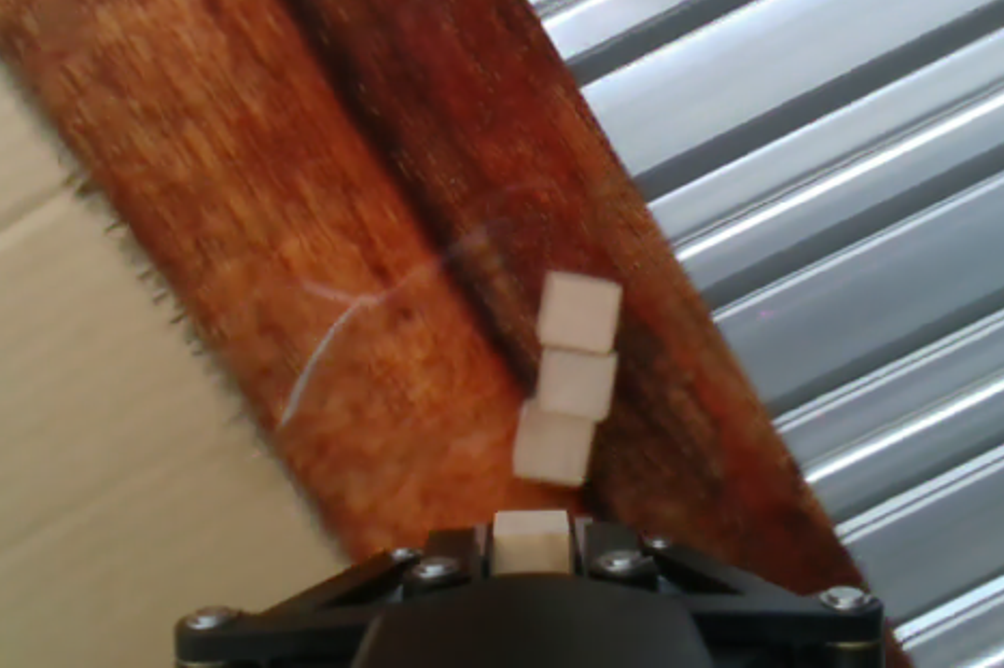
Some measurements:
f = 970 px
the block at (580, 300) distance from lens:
26.7 cm
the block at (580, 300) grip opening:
2.1 cm
